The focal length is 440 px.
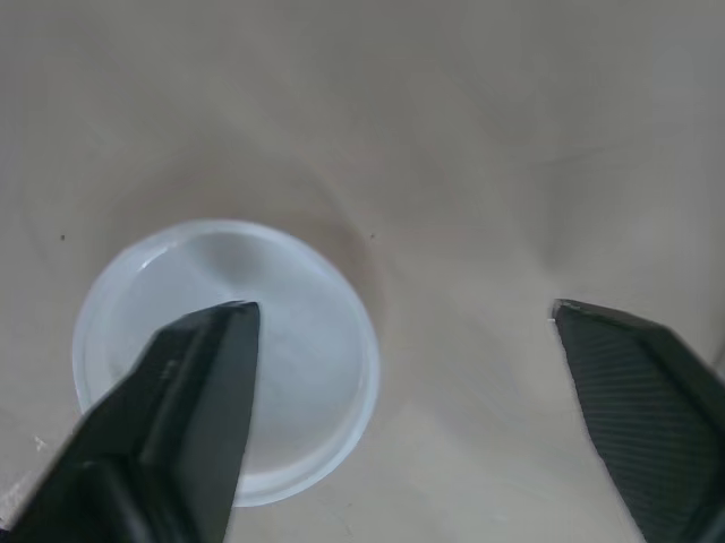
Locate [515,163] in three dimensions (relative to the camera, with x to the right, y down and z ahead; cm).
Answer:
(3.7, -2.7, 10.7)

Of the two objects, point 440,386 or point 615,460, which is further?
point 440,386

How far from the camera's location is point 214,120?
0.325 ft

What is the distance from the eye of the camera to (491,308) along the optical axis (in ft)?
0.364

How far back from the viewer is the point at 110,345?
10.4 cm

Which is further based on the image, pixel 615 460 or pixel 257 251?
pixel 257 251

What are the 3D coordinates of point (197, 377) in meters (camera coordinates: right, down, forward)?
(-0.024, 0.015, 0.063)

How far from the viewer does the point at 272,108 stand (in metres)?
0.100

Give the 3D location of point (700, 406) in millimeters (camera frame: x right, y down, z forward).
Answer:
(46, 18, 60)

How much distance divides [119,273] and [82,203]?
0.019 meters

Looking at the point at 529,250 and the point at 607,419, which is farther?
the point at 529,250

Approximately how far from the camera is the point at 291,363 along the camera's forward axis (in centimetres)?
10.8

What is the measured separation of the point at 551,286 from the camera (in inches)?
4.35

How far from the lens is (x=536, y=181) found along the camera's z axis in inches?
4.22

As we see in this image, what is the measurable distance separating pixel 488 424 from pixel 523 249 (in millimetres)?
45

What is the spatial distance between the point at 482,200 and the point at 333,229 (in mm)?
37

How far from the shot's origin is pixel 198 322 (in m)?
0.076

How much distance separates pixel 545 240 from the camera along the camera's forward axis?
0.359 ft

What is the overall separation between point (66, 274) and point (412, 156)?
86 mm

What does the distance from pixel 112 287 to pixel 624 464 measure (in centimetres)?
11.1
